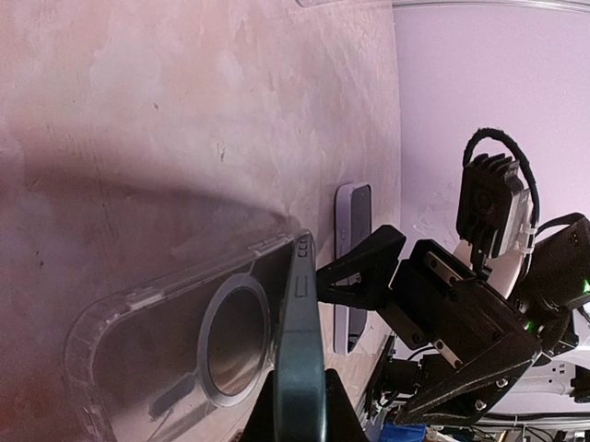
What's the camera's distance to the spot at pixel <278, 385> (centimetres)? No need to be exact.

~7 cm.

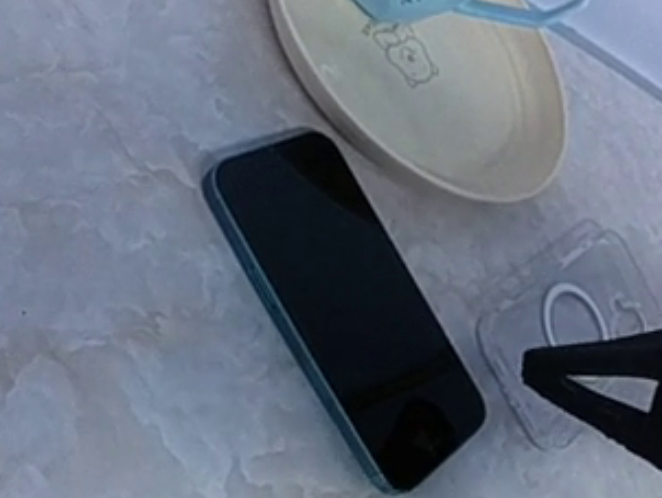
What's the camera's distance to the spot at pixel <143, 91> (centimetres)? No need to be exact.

~30 cm.

